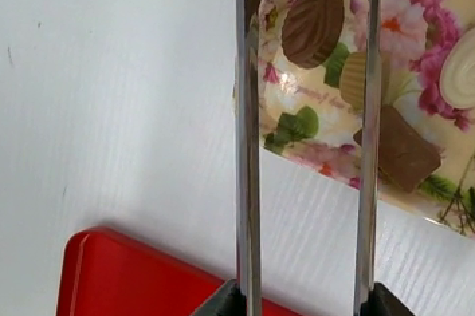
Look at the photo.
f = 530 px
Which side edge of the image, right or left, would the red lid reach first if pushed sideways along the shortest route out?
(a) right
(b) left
b
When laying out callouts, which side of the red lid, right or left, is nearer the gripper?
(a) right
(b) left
a
